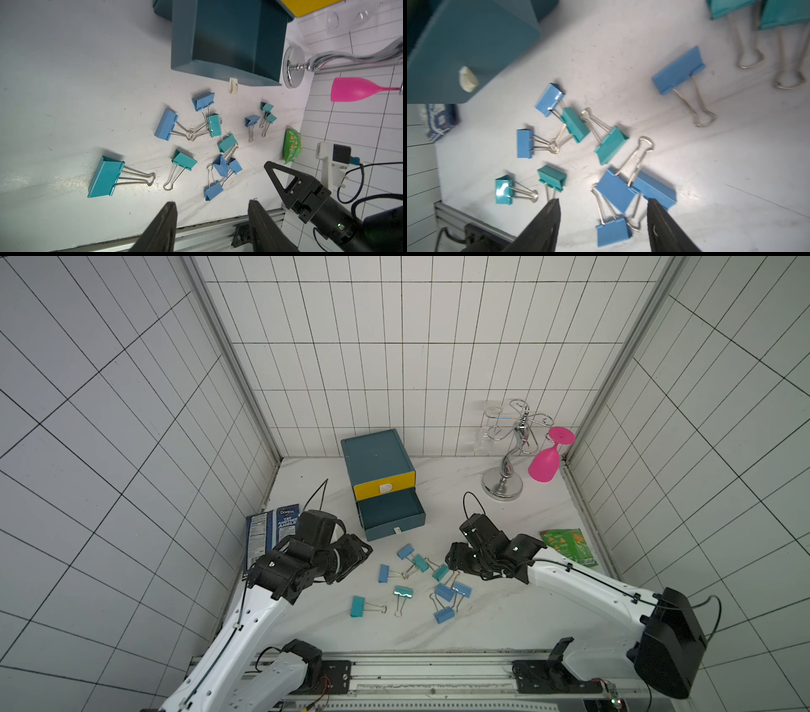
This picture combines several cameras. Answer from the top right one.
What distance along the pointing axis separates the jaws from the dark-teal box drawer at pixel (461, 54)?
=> About 8.7 cm.
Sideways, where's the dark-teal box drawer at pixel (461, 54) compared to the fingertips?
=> 13.8 cm left.
